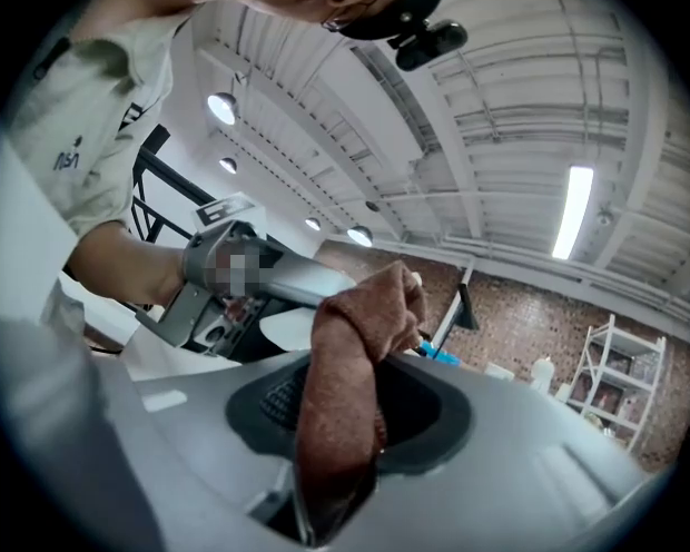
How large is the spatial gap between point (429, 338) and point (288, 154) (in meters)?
5.021

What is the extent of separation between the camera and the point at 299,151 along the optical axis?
10.481 feet

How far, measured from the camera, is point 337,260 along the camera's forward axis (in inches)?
227.36

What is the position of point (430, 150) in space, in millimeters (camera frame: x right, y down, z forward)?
(1092, -1612, 1701)

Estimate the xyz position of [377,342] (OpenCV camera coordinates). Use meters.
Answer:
(0.016, 0.033, 0.079)

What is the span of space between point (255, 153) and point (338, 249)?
426.8 centimetres

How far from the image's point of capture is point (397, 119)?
1.320 metres

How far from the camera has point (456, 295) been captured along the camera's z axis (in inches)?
98.04

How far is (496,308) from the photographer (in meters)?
2.037

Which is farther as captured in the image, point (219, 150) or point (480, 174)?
point (219, 150)

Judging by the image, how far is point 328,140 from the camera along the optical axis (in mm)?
2362

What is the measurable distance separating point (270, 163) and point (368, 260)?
423.9cm

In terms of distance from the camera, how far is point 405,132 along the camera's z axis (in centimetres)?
142.5

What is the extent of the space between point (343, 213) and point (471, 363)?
497.6cm

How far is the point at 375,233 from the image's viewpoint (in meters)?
5.037

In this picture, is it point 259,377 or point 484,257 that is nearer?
point 259,377

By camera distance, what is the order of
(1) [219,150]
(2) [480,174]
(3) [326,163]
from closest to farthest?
(2) [480,174] → (3) [326,163] → (1) [219,150]

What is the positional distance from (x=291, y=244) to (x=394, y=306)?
651.9cm

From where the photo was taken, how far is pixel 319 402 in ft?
0.214

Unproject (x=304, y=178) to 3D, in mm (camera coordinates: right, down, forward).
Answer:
(-1117, -2635, 4101)

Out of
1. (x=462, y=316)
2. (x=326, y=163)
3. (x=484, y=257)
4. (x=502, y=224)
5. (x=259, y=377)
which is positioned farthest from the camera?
(x=326, y=163)

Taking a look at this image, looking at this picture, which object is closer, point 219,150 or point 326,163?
point 326,163

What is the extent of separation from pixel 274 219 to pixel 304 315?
20.641 ft
